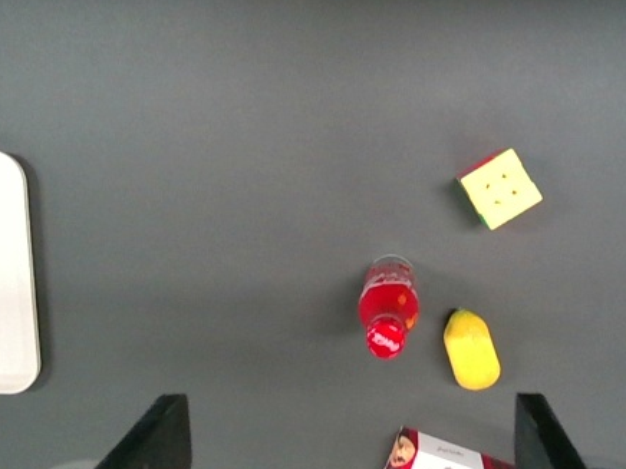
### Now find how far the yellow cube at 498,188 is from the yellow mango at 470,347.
15.8 cm

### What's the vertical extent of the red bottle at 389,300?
18.5 cm

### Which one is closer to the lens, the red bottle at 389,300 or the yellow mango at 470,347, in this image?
the red bottle

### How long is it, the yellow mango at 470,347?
8.0 cm

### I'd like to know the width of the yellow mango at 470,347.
4.5 cm

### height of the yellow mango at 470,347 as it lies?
4.8 cm

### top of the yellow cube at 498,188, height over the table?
5.5 cm

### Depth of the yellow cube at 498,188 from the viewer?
51.5 cm

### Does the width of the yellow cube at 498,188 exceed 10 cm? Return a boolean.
false

